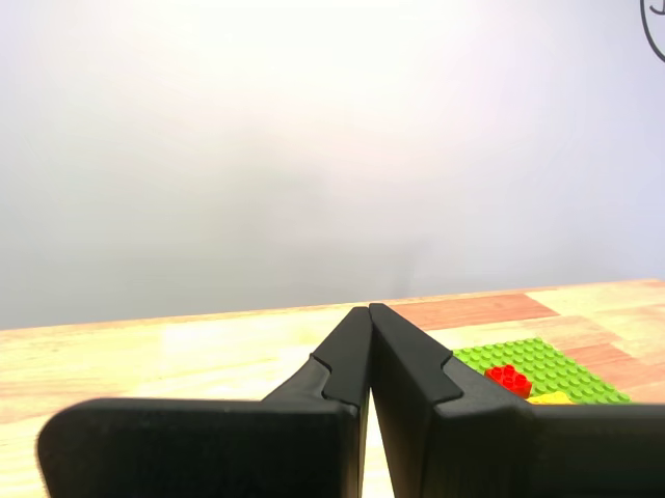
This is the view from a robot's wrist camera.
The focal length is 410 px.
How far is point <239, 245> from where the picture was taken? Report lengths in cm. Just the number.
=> 102.0
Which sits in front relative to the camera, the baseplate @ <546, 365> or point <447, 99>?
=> baseplate @ <546, 365>
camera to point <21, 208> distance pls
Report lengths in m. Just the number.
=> 0.839
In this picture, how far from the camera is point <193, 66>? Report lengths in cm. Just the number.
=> 86.9
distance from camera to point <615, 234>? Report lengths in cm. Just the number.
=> 145.8
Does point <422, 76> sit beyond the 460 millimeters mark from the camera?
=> yes
